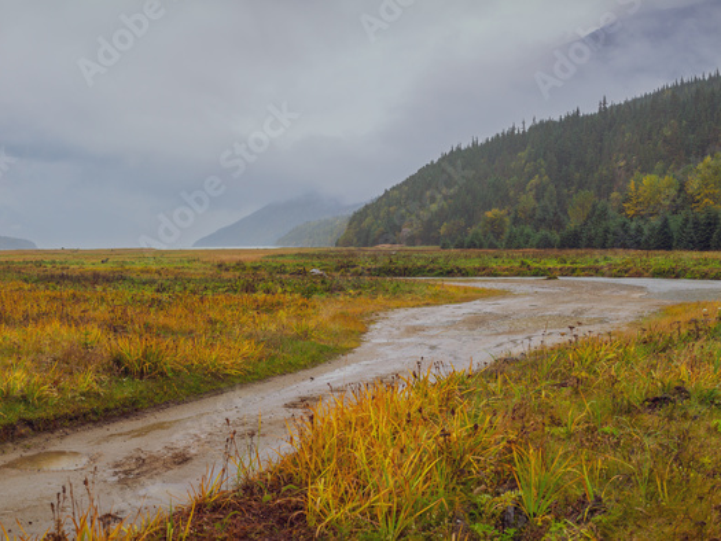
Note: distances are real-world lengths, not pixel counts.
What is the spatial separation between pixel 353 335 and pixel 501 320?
21.7 ft

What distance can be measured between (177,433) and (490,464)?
4.90 metres

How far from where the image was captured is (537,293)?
34.7 m

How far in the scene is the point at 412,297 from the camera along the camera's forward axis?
3126cm

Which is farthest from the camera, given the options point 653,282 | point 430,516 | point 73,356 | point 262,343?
point 653,282

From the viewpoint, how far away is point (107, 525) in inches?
193

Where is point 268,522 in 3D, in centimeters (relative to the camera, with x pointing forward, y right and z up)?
(515, -90, -239)

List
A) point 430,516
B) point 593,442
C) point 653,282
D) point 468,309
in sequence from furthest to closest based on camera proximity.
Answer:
point 653,282
point 468,309
point 593,442
point 430,516

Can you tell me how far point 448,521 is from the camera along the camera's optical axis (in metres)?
5.14

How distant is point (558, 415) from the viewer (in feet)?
26.2

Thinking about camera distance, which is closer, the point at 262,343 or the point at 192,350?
the point at 192,350

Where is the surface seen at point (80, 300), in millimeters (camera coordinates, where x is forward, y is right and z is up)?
(21538, -11636, -1230)

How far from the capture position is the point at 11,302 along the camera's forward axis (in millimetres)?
19063

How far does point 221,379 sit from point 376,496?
292 inches

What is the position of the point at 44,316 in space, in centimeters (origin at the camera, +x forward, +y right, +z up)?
(1619, -993, -145)

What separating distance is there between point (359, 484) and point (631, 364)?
7.23 metres

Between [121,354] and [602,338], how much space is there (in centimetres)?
1214

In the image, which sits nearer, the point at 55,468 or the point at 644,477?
the point at 644,477

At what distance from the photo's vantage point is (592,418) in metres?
7.81

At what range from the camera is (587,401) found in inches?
331

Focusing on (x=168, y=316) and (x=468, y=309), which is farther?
(x=468, y=309)

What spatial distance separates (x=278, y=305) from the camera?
2319cm

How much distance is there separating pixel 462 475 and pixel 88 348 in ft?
30.8
